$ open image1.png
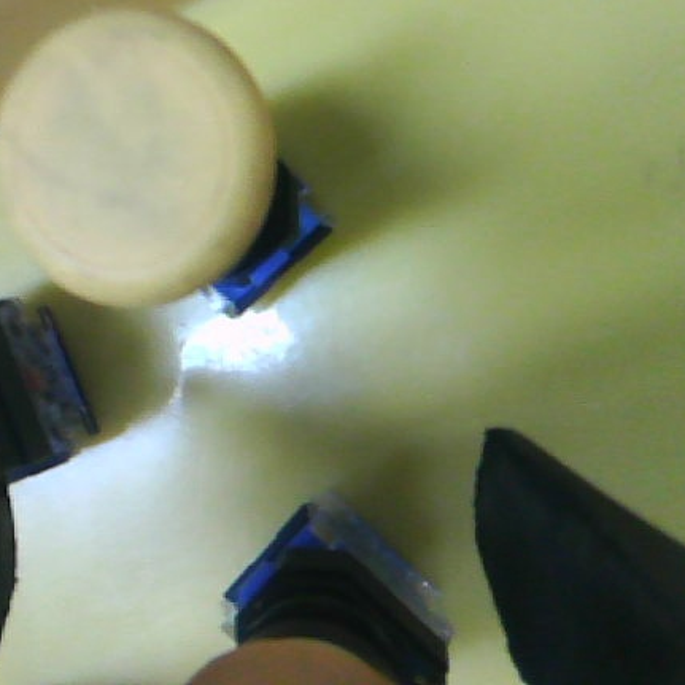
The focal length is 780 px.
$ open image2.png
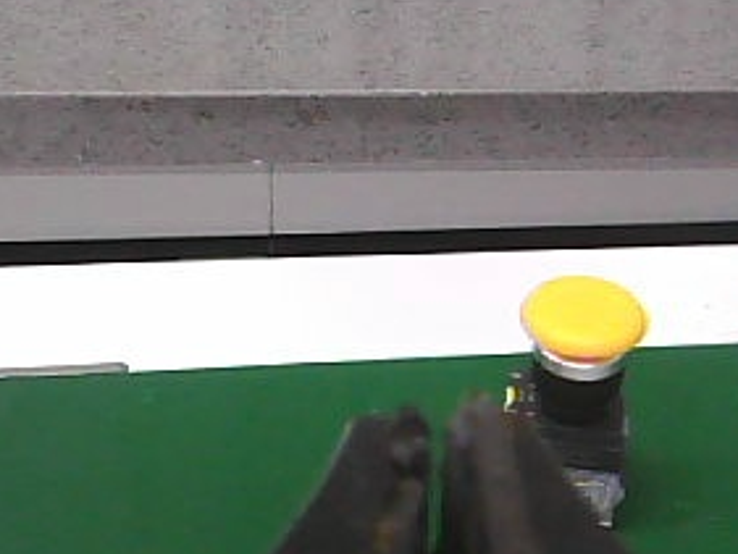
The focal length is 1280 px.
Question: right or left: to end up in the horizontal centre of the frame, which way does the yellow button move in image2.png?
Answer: Left.

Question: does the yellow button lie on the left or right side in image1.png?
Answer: Left.

